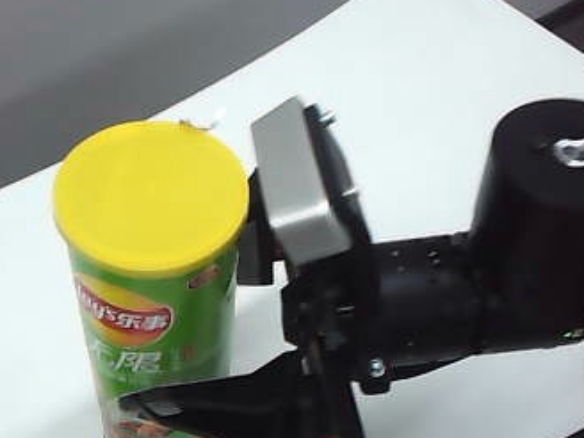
(1) I want to know how far the surface at <579, 355> is from the camera. Report lengths in mm. A rough figure will do. Answer in a sentence.
Solution: Along the camera's viewing axis, the surface at <579, 355> is 504 mm out.
(2) I want to know how far the surface at <397, 356> is from the camera. Report lengths in mm. A rough figure will do. Answer in a sentence.
Solution: Along the camera's viewing axis, the surface at <397, 356> is 320 mm out.
(3) I want to know how far the surface at <203, 79> is from the camera. Report lengths in mm. A rough figure will do. Answer in a sentence.
Solution: Along the camera's viewing axis, the surface at <203, 79> is 1137 mm out.
